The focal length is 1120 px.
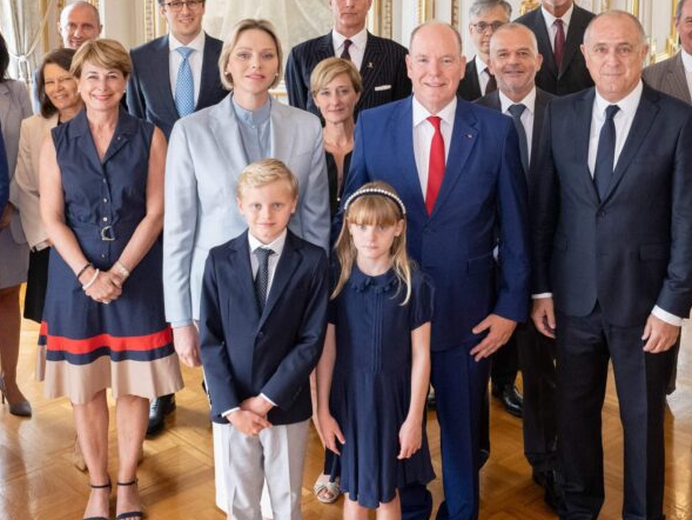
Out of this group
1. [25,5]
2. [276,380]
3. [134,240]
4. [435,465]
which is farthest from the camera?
[25,5]

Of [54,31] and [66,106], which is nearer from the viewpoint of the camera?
[66,106]

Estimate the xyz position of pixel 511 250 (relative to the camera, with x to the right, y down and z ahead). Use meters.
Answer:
(0.49, -0.03, 3.28)

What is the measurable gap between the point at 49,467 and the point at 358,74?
189cm

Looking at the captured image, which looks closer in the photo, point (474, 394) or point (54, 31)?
point (474, 394)

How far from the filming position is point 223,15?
726cm

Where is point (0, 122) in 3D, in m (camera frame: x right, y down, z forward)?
(-1.23, -0.49, 4.09)

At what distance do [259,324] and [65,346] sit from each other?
37.4 inches

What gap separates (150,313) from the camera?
368 centimetres

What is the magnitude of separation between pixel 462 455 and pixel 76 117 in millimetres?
1629

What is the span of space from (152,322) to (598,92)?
1600mm

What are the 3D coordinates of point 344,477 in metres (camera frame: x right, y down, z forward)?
(0.00, 0.61, 3.14)

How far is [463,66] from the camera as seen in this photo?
324cm

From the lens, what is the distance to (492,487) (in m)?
4.06

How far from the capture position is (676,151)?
309cm

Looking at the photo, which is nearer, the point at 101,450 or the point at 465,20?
the point at 101,450

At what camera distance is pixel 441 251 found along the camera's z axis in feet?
10.6

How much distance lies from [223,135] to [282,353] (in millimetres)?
683

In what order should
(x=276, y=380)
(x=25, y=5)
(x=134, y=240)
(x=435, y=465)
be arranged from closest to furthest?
(x=276, y=380) → (x=134, y=240) → (x=435, y=465) → (x=25, y=5)

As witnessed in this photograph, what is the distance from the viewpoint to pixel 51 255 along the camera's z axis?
147 inches

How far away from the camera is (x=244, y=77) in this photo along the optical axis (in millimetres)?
3258

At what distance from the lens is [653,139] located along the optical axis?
3.10 m

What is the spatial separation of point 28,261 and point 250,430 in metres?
1.82
